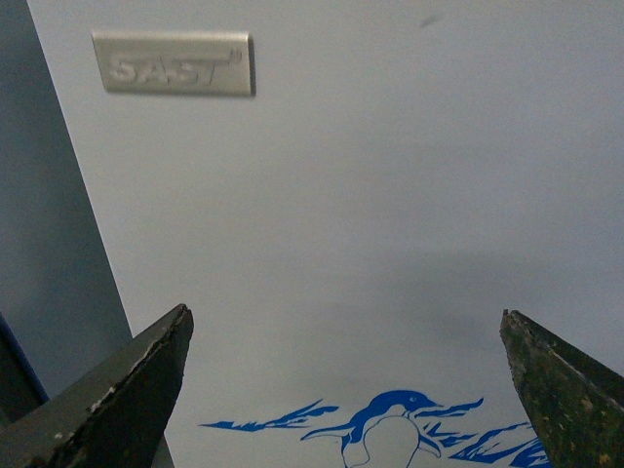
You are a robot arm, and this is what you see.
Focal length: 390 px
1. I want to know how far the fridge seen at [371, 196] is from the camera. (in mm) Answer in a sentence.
The fridge seen at [371, 196] is at a depth of 210 mm.
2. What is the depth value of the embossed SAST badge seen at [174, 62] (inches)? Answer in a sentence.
The depth of the embossed SAST badge seen at [174, 62] is 7.4 in.
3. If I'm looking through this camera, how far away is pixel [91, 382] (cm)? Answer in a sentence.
The distance from the camera to pixel [91, 382] is 6.9 cm.
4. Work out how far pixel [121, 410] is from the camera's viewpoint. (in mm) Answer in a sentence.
Pixel [121, 410] lies at roughly 69 mm from the camera.
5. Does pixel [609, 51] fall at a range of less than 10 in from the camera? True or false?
true
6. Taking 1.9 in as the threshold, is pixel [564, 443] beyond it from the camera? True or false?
true
